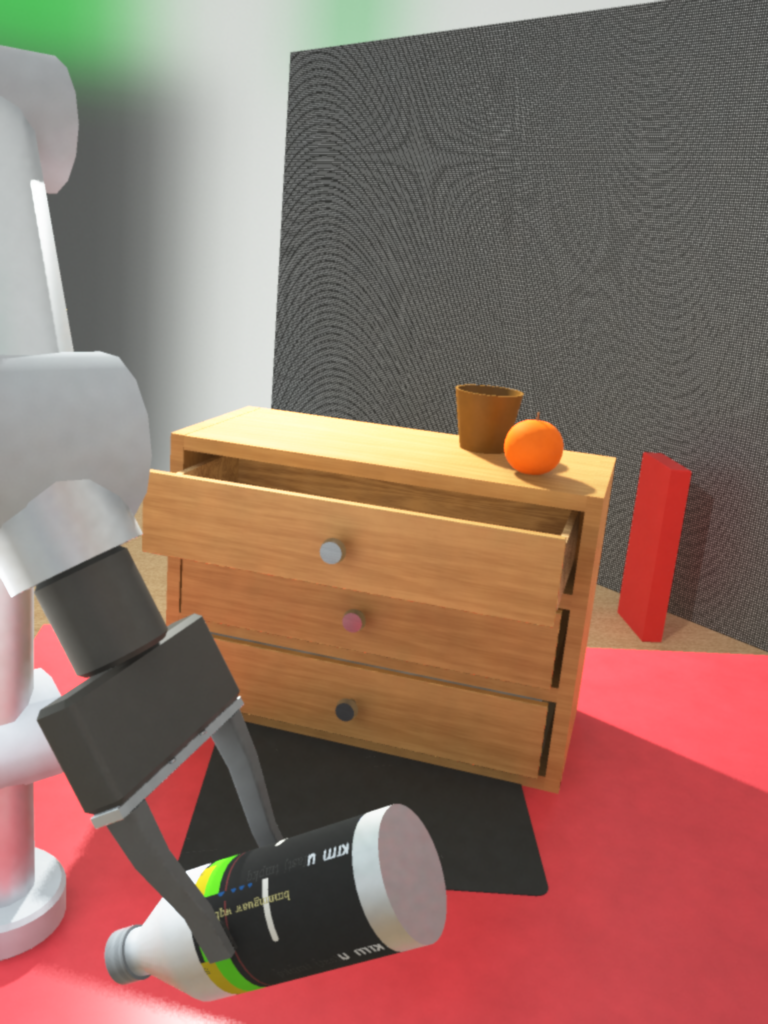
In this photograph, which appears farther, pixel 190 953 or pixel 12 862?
pixel 12 862

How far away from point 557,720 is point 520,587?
0.229m

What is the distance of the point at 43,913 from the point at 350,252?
16.980 ft

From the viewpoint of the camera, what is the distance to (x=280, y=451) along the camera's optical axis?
114.3cm

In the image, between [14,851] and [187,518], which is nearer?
[14,851]

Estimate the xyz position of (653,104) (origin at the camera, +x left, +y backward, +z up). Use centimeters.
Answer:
(-112.4, -404.2, 169.9)

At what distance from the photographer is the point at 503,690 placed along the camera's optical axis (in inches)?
44.78

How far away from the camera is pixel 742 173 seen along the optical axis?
12.400 feet

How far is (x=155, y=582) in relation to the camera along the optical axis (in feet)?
13.413

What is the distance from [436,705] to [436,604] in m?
0.194

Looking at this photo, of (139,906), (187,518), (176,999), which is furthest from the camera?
(187,518)

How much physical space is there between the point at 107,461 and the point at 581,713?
1006mm

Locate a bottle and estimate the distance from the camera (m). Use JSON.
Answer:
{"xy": [298, 909], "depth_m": 0.481}

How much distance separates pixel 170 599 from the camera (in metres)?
1.235

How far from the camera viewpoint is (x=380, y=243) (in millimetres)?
5453

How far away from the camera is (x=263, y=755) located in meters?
1.172

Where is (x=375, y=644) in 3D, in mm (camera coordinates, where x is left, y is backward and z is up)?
(10, -1156, -158)

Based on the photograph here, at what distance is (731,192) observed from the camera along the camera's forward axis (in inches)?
150.51
